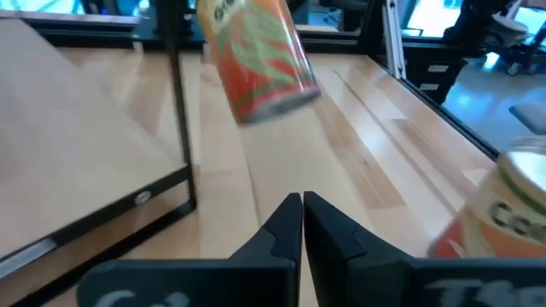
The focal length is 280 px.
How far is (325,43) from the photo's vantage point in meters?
0.52

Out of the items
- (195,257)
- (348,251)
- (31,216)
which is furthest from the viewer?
(195,257)

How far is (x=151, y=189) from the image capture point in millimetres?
174

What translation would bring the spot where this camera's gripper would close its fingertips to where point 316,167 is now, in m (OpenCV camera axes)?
(0.030, -0.008, 0.161)

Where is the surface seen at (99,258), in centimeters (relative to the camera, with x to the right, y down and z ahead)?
(-11.4, 6.6, 17.7)

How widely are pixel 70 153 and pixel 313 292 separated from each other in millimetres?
185

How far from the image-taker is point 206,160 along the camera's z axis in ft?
0.86

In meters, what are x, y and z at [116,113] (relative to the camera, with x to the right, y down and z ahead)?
(-0.130, -0.035, 0.225)

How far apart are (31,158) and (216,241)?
0.13 metres

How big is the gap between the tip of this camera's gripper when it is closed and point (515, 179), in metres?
0.11

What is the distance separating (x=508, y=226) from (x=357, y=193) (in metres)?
0.12

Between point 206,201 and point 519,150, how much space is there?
208 millimetres

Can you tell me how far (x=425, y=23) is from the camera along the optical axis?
11.539 feet

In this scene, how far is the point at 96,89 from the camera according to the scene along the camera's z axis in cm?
25.0

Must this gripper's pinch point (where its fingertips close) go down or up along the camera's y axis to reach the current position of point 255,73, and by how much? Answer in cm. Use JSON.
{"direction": "up", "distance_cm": 7.3}

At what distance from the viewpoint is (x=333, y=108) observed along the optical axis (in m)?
0.36

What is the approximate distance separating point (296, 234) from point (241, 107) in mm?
135

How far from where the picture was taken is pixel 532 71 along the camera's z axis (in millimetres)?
3084

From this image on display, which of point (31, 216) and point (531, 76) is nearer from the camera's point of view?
point (31, 216)

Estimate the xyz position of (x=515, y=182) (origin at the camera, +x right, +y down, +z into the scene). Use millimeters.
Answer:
(118, 13, 135)

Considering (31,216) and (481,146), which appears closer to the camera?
(31,216)

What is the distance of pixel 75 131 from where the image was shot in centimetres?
20.2

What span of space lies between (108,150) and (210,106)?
0.529ft

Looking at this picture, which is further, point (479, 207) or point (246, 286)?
point (479, 207)

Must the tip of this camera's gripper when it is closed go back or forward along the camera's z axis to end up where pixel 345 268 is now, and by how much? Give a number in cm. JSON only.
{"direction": "back", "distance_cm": 4.9}

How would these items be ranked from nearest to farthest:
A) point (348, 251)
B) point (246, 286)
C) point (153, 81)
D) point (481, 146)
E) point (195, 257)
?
point (246, 286) → point (348, 251) → point (195, 257) → point (481, 146) → point (153, 81)

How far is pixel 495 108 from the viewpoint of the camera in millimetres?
2407
